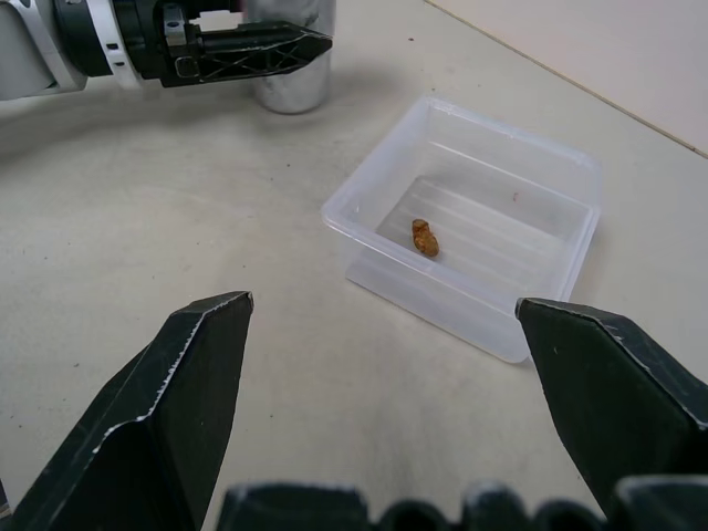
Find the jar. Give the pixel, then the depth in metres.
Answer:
[291,90], 0.279 metres

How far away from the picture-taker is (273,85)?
0.904 ft

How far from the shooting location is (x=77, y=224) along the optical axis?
0.23 m

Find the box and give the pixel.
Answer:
(476,315)

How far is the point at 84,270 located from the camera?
21.3 centimetres

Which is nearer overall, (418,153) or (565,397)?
(565,397)

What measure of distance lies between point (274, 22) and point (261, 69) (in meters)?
0.03

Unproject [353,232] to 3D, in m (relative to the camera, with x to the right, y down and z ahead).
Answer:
(0.002, -0.014, 0.194)

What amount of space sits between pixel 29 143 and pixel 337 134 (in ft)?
0.61

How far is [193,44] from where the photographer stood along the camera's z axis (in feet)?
0.78

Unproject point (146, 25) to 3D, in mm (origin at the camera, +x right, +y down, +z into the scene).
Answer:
(-109, -128, 232)

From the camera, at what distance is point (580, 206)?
0.25 m

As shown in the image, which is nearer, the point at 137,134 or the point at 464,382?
the point at 464,382

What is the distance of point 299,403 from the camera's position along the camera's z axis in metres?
0.18

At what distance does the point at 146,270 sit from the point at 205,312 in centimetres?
15.5

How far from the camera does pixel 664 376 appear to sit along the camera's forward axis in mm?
63

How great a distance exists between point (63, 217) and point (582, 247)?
27.0 centimetres

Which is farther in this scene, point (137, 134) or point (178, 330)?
point (137, 134)

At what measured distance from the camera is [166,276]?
21.3 cm
